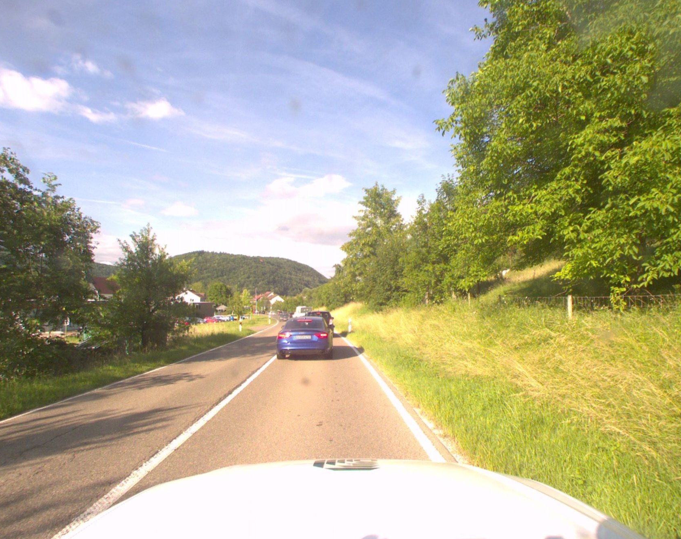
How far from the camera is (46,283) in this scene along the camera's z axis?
10.7 metres

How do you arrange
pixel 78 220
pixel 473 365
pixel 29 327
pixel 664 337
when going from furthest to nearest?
1. pixel 78 220
2. pixel 29 327
3. pixel 473 365
4. pixel 664 337

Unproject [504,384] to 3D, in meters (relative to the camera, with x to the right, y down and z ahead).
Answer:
(2.57, 1.78, 6.01)

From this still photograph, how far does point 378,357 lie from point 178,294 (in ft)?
36.3

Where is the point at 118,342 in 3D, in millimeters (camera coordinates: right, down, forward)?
(-8795, 2886, 15384)

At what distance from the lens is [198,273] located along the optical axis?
58.2 ft

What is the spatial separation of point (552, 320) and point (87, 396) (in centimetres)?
1042

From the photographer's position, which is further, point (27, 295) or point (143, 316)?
point (143, 316)

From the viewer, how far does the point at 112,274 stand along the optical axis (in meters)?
18.5

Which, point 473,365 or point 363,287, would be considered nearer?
point 473,365

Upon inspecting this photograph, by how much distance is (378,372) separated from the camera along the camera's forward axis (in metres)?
9.77

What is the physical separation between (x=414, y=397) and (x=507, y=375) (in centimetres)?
164

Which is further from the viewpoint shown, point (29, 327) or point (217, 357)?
point (217, 357)

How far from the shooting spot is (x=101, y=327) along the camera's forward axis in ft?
50.1

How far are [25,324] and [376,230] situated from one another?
33885 millimetres

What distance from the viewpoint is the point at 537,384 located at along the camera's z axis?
5410 millimetres

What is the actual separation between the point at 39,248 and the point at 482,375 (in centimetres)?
1086

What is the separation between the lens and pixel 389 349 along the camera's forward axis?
1275 cm

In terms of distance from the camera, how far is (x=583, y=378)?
5491 mm

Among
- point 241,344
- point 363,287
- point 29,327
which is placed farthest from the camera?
point 363,287

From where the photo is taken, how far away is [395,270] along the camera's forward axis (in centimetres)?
3421

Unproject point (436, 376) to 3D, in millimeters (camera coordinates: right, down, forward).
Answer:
(2073, 2268, 8231)

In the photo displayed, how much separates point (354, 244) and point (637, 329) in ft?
123
